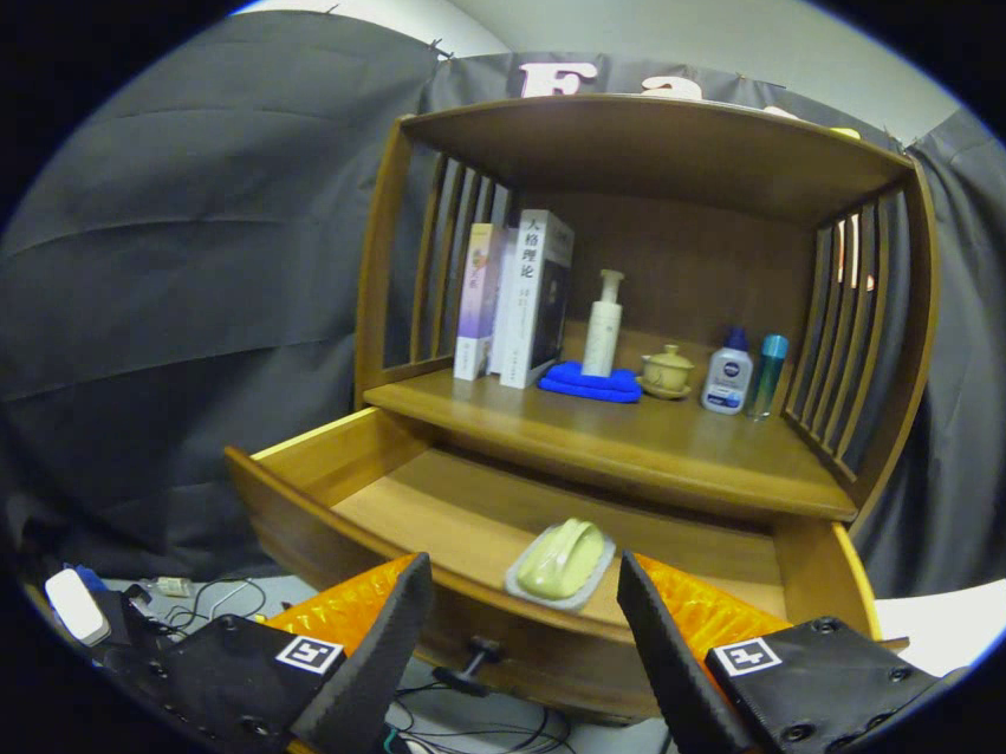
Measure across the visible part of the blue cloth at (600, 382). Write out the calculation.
Real span ≈ 12.6 cm
Edge pixels: (545, 374), (640, 389)
Span in the image = √((640 − 545)² + (389 − 374)²) = 96 px
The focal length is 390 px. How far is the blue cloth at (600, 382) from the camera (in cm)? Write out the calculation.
Depth = focal length × real span / span in the image = 390 × 12.6 / 96 = 51.2 cm
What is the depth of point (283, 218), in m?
0.664
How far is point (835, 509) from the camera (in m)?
0.257
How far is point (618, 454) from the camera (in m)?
0.338
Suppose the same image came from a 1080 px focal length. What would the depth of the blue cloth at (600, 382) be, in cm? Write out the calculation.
Depth = focal length × real span / span in the image = 1080 × 12.6 / 96 = 141.8 cm
